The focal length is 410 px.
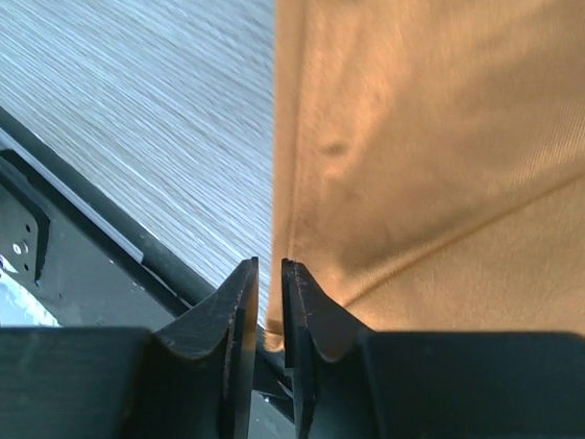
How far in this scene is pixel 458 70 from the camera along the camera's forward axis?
12.6cm

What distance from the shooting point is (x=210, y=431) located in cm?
6.4

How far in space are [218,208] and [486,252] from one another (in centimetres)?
11.8

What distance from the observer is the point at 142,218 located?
0.23m

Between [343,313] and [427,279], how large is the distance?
0.07m

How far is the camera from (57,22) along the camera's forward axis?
0.21 metres

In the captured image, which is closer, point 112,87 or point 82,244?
point 112,87

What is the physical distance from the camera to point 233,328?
8.4 centimetres

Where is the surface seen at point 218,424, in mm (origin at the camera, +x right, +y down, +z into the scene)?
(-12, 33, 65)

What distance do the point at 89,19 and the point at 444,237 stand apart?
0.20 metres

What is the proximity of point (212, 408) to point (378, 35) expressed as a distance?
12.1 cm

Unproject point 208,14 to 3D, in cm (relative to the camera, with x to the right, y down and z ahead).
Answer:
(-3.5, -8.4, 16.6)

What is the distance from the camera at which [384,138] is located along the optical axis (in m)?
0.14

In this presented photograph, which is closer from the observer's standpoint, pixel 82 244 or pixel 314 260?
pixel 314 260

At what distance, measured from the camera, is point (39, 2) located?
0.21 m

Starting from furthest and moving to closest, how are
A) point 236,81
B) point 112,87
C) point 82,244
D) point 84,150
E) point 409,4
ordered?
1. point 82,244
2. point 84,150
3. point 112,87
4. point 236,81
5. point 409,4

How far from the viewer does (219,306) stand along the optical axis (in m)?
0.10

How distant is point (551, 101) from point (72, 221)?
271 millimetres

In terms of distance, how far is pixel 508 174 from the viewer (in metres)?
0.13

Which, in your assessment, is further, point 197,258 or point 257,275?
point 197,258

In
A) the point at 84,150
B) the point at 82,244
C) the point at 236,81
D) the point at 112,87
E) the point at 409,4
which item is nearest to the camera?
the point at 409,4

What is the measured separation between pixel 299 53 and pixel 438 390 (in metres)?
0.13

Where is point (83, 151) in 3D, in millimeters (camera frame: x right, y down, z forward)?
(-123, -40, 236)
